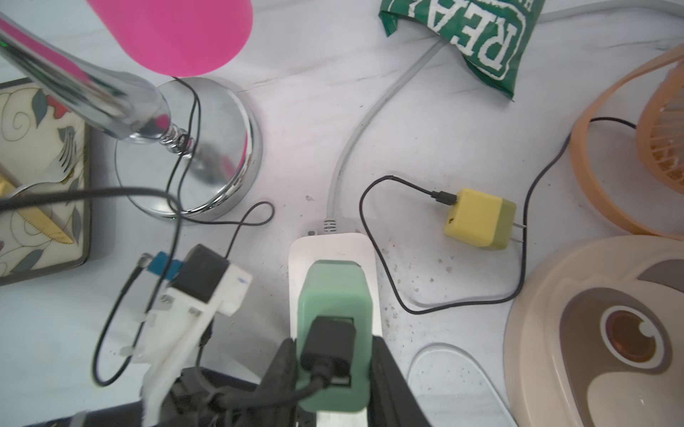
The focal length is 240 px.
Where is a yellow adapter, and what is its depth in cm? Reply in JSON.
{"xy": [481, 217], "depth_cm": 20.4}
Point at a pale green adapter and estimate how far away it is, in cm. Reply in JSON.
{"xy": [336, 294], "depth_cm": 8.0}
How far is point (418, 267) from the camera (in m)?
0.226
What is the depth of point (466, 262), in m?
0.224
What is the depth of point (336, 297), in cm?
8.0
